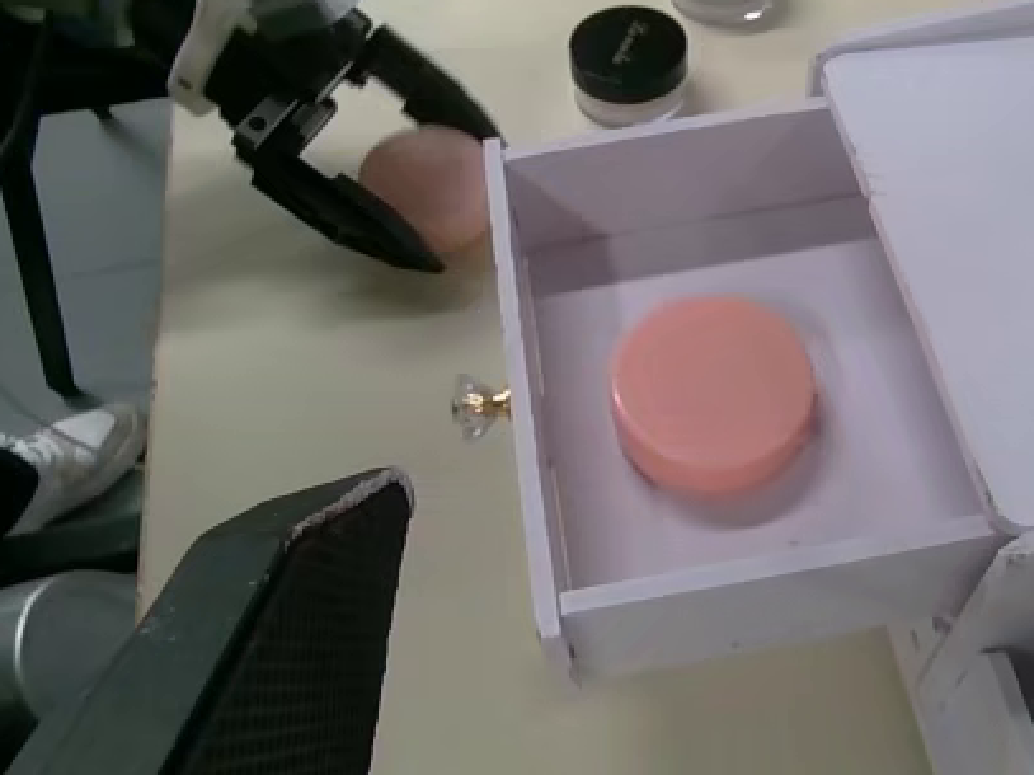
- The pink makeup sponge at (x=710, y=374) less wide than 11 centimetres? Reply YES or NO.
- YES
